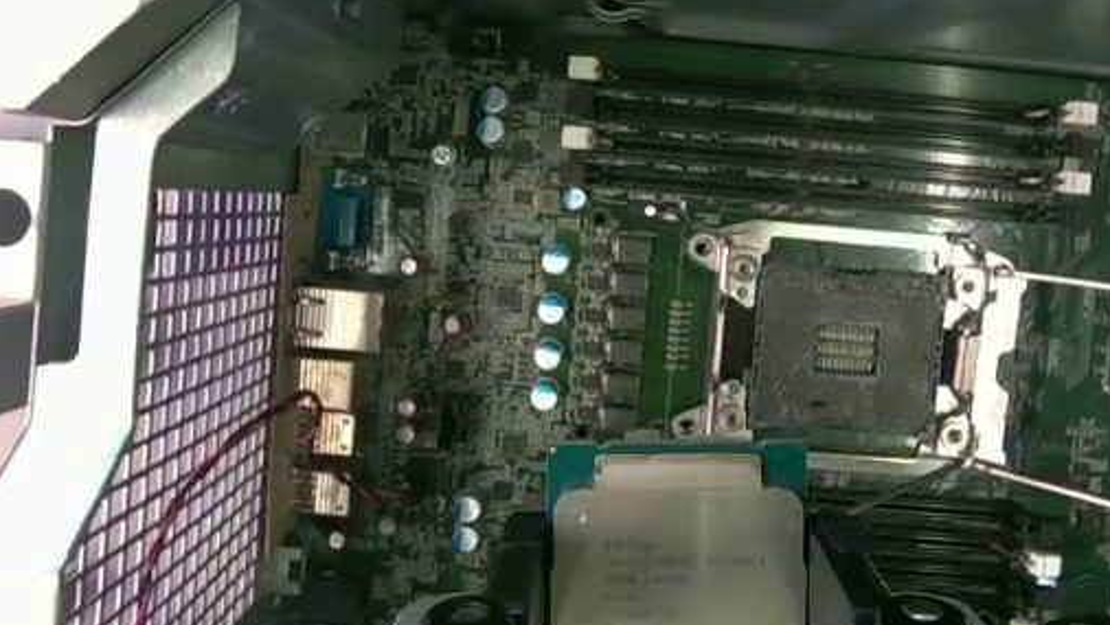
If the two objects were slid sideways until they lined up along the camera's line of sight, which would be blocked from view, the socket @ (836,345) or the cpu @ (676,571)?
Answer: the socket
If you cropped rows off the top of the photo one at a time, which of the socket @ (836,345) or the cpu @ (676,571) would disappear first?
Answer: the socket
